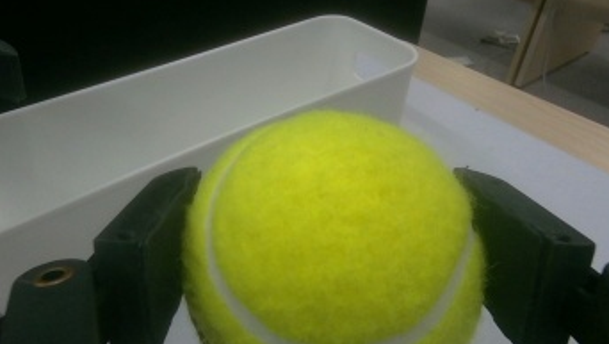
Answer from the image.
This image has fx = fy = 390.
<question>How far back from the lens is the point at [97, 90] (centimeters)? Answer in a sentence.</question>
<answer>The distance between the lens and the point at [97, 90] is 23.0 centimeters.</answer>
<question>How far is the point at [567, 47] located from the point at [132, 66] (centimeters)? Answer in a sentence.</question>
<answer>The direct distance between the point at [567, 47] and the point at [132, 66] works out to 177.3 centimeters.</answer>
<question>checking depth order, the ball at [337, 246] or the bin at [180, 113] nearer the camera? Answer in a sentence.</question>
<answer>Of the ball at [337, 246] and the bin at [180, 113], nearest the camera position is the ball.</answer>
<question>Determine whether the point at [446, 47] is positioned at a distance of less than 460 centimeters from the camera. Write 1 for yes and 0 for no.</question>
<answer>1</answer>
